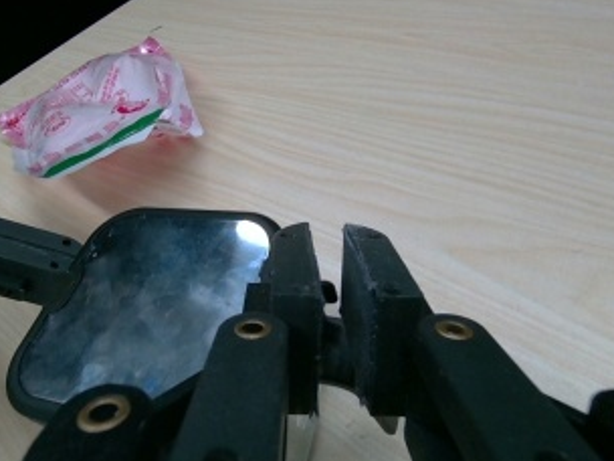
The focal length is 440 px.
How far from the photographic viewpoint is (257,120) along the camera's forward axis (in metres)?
0.325

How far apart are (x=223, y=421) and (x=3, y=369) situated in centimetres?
23.8

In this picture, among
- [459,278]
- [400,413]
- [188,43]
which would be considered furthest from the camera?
[188,43]

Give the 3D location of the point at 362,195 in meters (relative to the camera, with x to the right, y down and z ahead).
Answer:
(0.032, -0.020, 0.257)

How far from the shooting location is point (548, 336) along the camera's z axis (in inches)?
7.34

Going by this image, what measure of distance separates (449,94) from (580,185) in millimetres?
108

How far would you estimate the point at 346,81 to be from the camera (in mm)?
334

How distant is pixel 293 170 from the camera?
28.2 centimetres

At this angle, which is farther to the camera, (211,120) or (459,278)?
(211,120)

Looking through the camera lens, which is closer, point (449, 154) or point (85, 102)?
point (449, 154)

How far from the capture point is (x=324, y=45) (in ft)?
1.234

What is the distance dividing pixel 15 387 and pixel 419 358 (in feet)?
0.381

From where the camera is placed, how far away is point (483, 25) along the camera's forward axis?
1.143ft

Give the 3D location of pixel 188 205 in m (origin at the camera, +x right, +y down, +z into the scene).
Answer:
(-0.076, -0.016, 0.279)

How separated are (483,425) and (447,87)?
11.53 inches

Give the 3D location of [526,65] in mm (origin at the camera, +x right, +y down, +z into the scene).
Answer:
(149, -113, 305)

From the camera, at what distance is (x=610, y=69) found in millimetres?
287

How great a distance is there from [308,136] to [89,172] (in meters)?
0.167

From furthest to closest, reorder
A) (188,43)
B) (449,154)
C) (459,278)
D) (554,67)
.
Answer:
(188,43), (554,67), (449,154), (459,278)

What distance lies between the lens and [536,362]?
0.181m

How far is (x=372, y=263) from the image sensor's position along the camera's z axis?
0.086 m

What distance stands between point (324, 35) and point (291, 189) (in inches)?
7.45

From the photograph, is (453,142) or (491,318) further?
(453,142)
